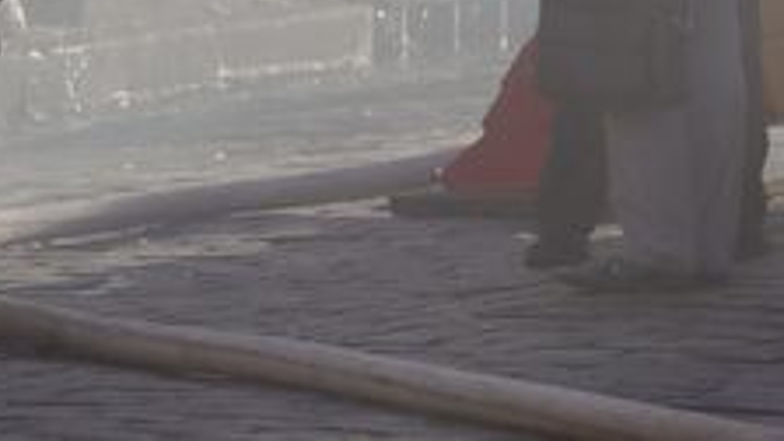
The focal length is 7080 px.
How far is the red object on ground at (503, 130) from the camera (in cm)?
1744.7
